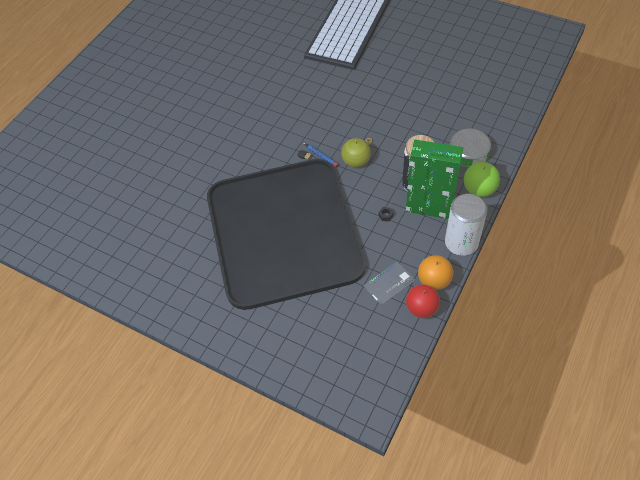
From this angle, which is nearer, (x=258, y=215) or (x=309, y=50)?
(x=258, y=215)

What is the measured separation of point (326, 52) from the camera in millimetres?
1643

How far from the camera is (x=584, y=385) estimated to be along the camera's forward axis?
1.993 meters

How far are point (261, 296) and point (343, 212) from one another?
24.9 cm

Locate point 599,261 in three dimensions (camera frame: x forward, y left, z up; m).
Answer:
(2.215, -0.909, -0.070)

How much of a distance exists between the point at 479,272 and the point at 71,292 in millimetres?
1338

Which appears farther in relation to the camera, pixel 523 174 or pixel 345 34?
pixel 523 174

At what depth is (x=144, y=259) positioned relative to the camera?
136.9 cm

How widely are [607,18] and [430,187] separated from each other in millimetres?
1999

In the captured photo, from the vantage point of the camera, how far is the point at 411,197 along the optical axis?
1351 millimetres

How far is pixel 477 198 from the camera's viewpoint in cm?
125.6

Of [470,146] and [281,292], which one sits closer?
[281,292]

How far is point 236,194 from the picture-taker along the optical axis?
4.729ft

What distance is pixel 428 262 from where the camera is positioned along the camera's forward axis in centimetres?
126.2

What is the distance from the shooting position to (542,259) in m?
2.231

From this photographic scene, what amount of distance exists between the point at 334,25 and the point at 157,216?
0.670 meters

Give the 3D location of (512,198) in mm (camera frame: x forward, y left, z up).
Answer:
(2370, -670, 144)

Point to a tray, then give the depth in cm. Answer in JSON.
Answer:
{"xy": [283, 234], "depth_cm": 137.9}
